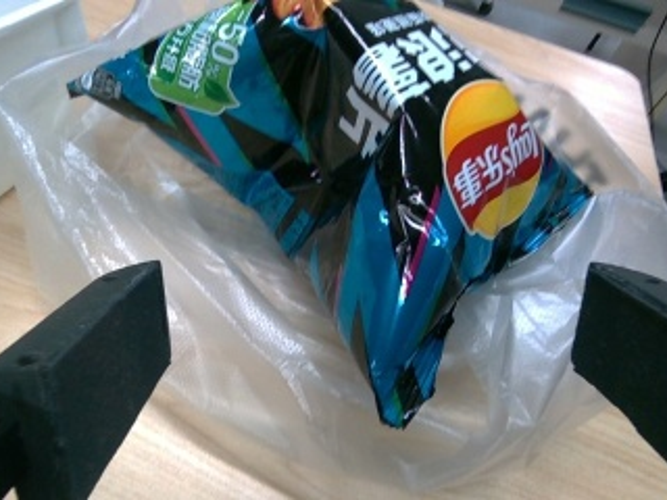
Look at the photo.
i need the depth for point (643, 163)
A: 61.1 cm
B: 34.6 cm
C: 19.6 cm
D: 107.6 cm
B

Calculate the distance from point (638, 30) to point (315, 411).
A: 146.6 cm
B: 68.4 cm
A

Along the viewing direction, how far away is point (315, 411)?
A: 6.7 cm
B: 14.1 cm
B

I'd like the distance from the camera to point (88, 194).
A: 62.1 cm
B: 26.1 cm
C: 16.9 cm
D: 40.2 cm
C

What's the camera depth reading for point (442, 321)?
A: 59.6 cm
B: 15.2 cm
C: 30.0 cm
B

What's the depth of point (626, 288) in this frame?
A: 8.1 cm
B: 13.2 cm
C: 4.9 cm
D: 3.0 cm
A

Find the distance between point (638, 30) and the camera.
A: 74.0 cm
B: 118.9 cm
B

